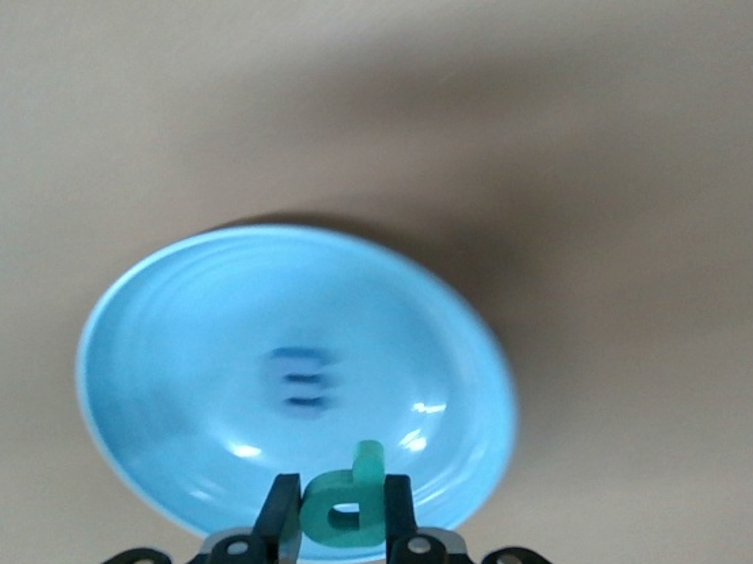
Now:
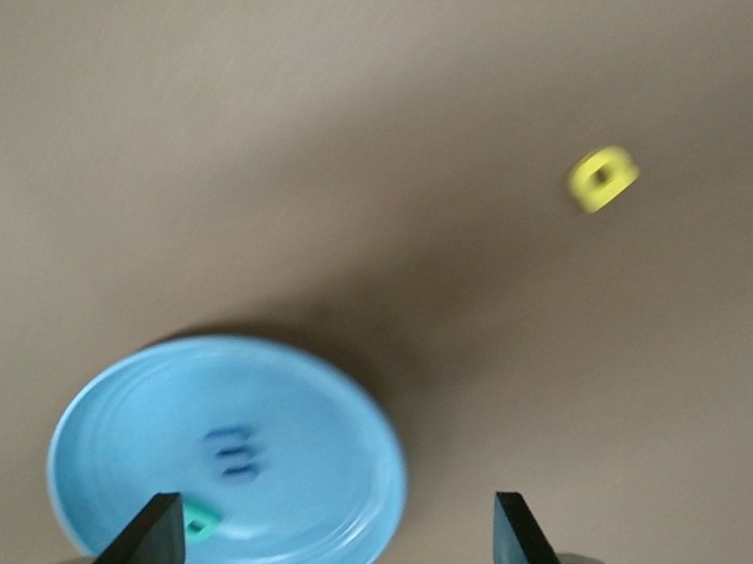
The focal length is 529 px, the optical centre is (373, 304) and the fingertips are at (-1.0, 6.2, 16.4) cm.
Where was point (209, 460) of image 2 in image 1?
[272, 382]
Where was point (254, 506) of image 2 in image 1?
[312, 445]
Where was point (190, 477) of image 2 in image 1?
[244, 397]
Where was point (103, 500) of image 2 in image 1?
[138, 404]
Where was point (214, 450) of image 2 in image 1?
[280, 372]
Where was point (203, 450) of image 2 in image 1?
[266, 369]
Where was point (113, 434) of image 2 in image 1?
[162, 326]
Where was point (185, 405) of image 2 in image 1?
[257, 310]
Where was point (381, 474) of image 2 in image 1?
[479, 439]
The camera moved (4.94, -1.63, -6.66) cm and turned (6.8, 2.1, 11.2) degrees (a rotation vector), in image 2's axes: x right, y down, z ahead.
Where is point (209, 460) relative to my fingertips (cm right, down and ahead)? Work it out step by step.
In image 1: (272, 382)
Lens distortion: small
Without the rotation = (272, 382) rotated by (-6.8, -2.1, -11.2) degrees = (273, 469)
Disparity in x = 273 − 209 = 64 px
Pixels from centre = 273 − 373 = -100 px
Depth = (focal length × move right − pixels from centre × move ahead) / disparity = (529 × 4.94 − (-100) × (-6.66)) / 64 = (2613.26 − 666) / 64 = 1947.26 / 64 = 30.4 cm
Right of the camera = (x − centre x) × depth / focal length = (209 − 373) × 30.4 / 529 = -9.4 cm
Down from the camera = (y − centre y) × depth / focal length = (460 − 304) × 30.4 / 529 = 9.0 cm
From the fingertips = (right, down, depth) − fingertips = (-9.4, 9.0, 30.4) − (-1.0, 6.2, 16.4) = (-8.4, 2.8, 14.0) cm
Would closing now pinch that exact spot? no
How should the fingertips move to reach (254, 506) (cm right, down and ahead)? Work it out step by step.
In image 1: (312, 445)
Lens distortion: small
Without the rotation = (312, 445) rotated by (-6.8, -2.1, -11.2) degrees = (326, 527)
Disparity in x = 326 − 254 = 72 px
Pixels from centre = 326 − 373 = -47 px
Depth = (focal length × move right − pixels from centre × move ahead) / disparity = (529 × 4.94 − (-47) × (-6.66)) / 72 = (2613.26 − 313.02) / 72 = 2300.24 / 72 = 31.9 cm
Right of the camera = (x − centre x) × depth / focal length = (254 − 373) × 31.9 / 529 = -7.2 cm
Down from the camera = (y − centre y) × depth / focal length = (506 − 304) × 31.9 / 529 = 12.2 cm
From the fingertips = (right, down, depth) − fingertips = (-7.2, 12.2, 31.9) − (-1.0, 6.2, 16.4) = (-6.2, 6.0, 15.5) cm
Would closing now pinch that exact spot? no
